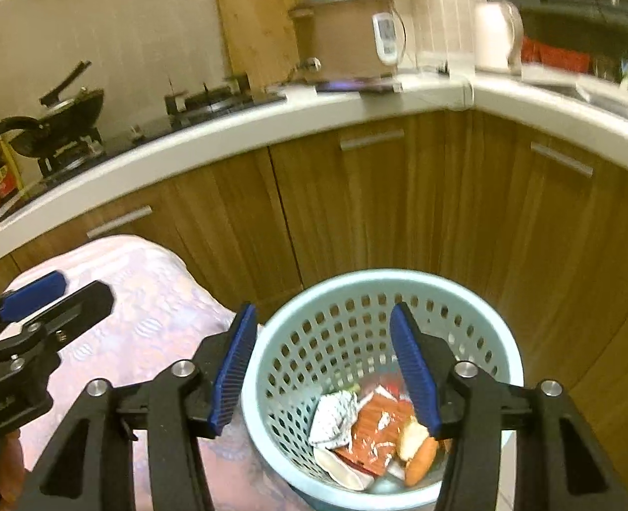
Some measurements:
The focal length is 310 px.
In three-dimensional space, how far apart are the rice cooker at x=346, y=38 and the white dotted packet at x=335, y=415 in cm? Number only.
72.9

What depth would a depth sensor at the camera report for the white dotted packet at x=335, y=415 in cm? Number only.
37.7

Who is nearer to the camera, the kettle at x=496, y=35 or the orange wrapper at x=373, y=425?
orange wrapper

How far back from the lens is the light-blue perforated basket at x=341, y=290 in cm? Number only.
36.5

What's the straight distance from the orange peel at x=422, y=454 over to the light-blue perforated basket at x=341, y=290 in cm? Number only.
22.9

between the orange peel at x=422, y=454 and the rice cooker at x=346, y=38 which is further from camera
rice cooker

